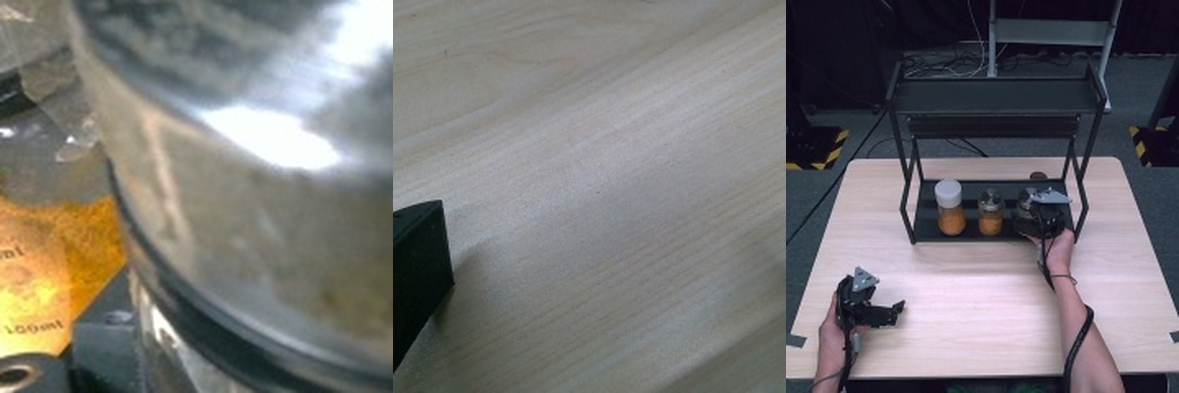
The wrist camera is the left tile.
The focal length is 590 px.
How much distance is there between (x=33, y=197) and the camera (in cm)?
10.6

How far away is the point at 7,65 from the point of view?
91 millimetres

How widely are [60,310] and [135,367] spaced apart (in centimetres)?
5.0

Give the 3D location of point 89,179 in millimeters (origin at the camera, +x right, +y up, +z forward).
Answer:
(-17, 3, 106)

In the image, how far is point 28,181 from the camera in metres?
0.10

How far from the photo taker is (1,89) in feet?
0.30

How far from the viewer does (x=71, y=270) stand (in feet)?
0.39

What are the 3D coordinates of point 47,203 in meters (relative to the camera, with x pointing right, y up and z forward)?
(-0.024, -0.001, 0.108)

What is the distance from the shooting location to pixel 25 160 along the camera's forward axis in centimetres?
10.1

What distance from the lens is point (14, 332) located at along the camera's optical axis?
0.13 meters

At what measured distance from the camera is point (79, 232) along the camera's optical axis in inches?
4.50

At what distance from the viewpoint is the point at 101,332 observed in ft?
0.26

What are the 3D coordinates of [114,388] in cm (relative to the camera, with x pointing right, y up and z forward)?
(-1.0, -2.4, 7.7)
